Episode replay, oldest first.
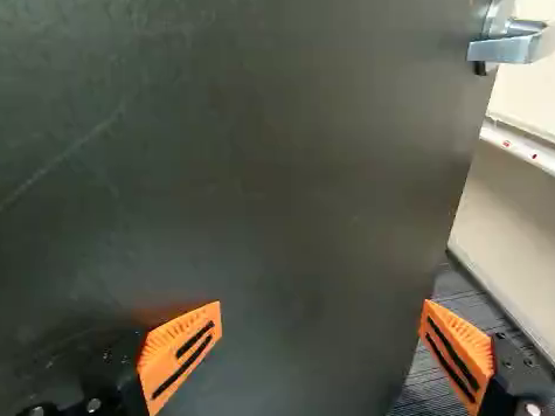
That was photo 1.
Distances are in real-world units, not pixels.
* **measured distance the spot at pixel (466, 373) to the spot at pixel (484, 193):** 133 cm
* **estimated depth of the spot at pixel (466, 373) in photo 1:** 11 cm
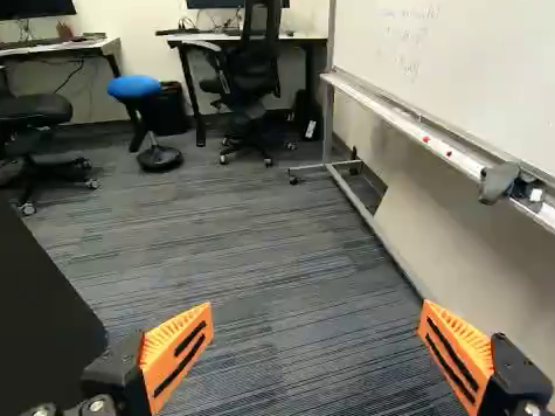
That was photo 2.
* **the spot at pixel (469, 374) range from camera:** 11 cm
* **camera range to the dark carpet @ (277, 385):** 87 cm
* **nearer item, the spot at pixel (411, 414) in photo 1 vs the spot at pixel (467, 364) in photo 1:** The spot at pixel (467, 364) in photo 1
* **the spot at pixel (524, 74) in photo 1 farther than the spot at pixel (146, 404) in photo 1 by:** 67 cm
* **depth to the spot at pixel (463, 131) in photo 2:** 76 cm
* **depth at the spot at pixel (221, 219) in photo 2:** 170 cm
